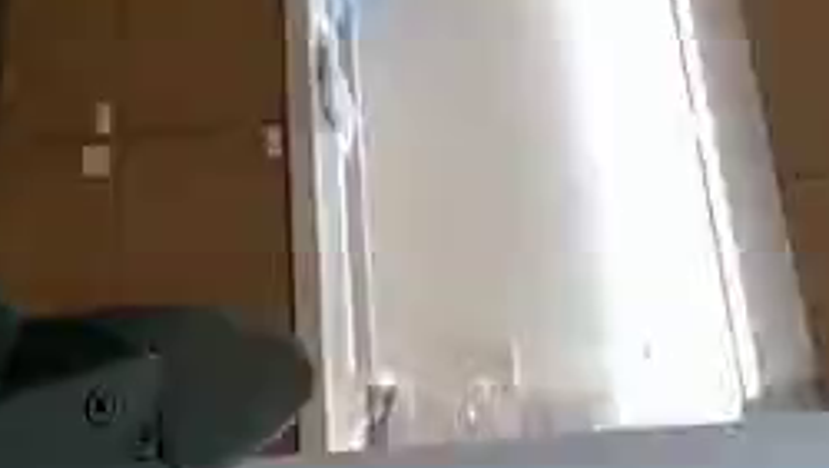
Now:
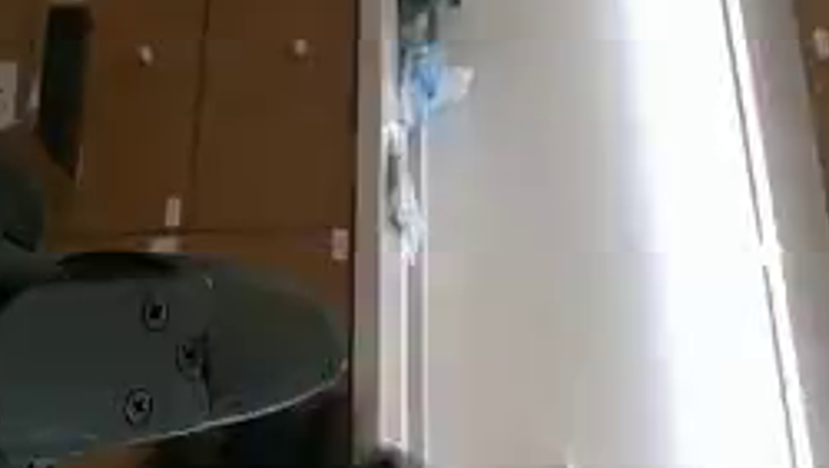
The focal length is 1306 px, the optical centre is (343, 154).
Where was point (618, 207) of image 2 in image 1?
[551, 87]
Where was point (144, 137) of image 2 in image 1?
[69, 44]
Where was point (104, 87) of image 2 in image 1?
out of view
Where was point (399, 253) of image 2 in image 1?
[335, 146]
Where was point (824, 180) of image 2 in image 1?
[751, 50]
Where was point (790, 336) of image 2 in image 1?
[724, 206]
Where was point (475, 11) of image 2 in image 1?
out of view
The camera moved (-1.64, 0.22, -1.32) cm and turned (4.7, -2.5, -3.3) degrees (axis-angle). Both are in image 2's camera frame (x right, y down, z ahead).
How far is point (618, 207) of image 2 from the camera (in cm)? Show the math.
In image 1: (551, 87)
Lens distortion: small
With the camera's turn undone = (551, 87) rotated by (-4.7, 2.5, 3.3) degrees = (610, 208)
Shift in x = 610 - 618 = -8 px, too small to triangulate
Depth by eye ≈ 214.1 cm
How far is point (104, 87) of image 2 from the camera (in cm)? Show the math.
In image 1: out of view, so can't triangulate
Depth by eye ≈ 213.6 cm
